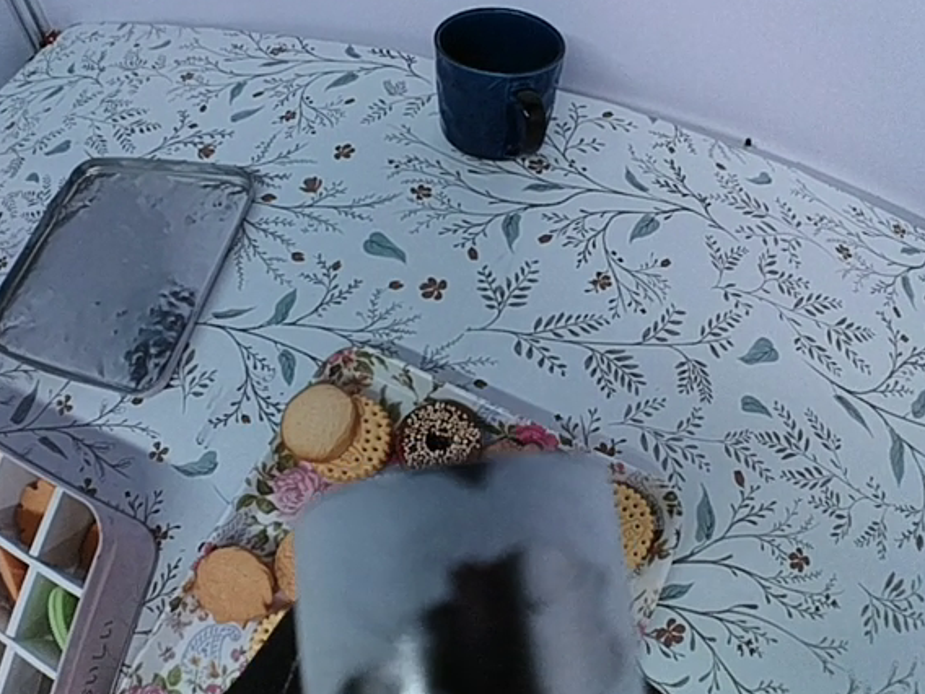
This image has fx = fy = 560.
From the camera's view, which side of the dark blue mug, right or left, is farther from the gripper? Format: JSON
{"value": "right"}

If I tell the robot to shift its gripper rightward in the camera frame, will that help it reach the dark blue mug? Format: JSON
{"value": "yes"}

